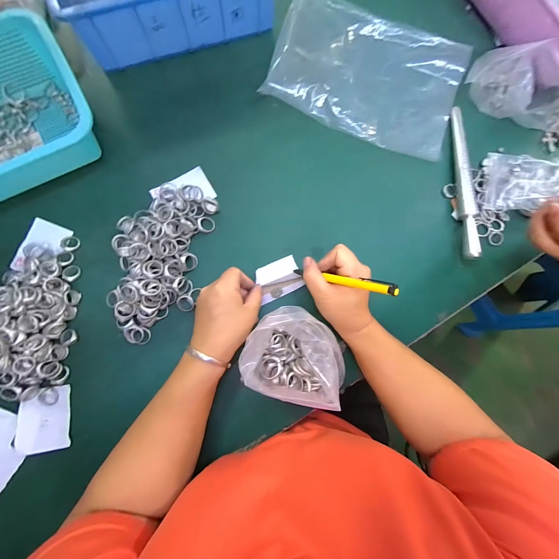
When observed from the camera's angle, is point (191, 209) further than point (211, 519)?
Yes

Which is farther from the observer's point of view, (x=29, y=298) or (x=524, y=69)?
(x=524, y=69)

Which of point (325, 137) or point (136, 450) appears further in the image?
point (325, 137)

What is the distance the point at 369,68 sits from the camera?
404mm

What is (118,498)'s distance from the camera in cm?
23.6

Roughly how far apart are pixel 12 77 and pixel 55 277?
28.3cm

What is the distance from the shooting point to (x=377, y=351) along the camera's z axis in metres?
0.291

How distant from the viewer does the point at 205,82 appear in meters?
0.383

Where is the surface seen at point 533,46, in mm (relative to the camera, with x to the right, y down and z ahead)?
(357, -327, 351)

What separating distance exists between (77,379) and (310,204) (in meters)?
0.416

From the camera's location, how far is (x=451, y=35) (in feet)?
1.328

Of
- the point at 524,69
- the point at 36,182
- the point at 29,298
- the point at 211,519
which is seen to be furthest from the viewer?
the point at 524,69

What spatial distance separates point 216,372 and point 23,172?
34.4 centimetres

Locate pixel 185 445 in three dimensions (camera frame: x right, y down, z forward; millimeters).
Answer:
(-99, 175, 264)

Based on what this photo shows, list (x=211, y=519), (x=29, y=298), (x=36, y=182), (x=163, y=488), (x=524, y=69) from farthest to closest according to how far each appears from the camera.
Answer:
(x=524, y=69) > (x=36, y=182) > (x=29, y=298) > (x=163, y=488) > (x=211, y=519)

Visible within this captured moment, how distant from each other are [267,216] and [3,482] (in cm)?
48.6

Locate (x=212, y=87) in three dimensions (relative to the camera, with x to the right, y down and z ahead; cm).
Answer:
(-10.3, -29.4, 38.3)

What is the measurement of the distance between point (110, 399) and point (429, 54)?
69.8 centimetres

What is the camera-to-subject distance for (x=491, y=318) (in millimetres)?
908

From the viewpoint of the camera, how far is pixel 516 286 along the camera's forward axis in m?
1.098

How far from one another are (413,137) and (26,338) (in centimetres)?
60.2

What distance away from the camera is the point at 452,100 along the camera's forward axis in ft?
1.323

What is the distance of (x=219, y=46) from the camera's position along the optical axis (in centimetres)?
39.6
